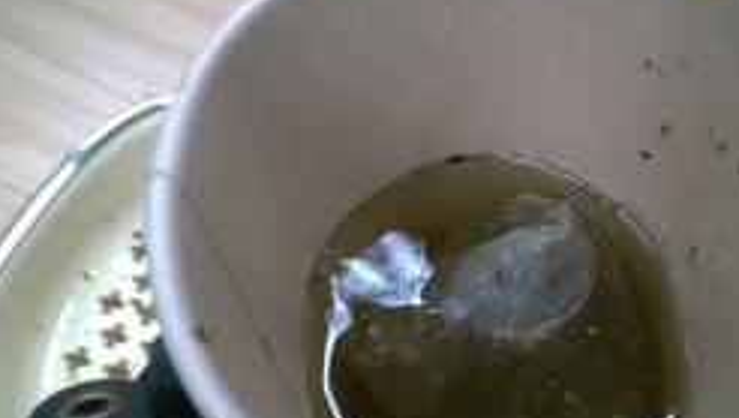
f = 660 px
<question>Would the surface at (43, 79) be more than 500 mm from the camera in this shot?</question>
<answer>Nope.</answer>
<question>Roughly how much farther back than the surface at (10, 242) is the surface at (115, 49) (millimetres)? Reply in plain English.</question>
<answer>221 mm, approximately.</answer>
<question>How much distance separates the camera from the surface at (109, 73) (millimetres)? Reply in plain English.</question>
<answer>Roughly 393 mm.</answer>
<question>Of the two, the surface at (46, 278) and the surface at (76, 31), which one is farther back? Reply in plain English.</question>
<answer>The surface at (76, 31) is further.</answer>
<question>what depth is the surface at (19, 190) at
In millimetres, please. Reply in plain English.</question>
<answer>It's about 347 mm away.</answer>
